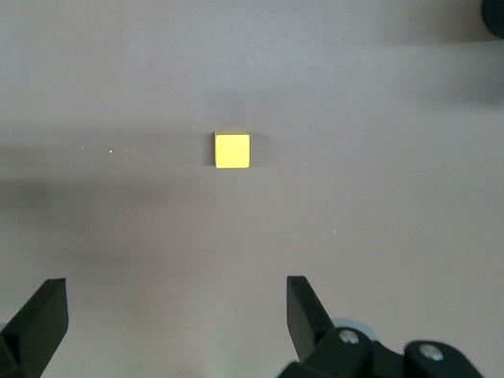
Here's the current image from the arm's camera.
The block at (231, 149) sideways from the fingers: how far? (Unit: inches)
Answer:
2.3 inches to the right
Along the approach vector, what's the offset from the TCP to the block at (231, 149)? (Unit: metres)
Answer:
0.390 metres
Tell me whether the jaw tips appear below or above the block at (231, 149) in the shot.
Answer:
below
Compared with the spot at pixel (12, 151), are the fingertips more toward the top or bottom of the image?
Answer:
bottom
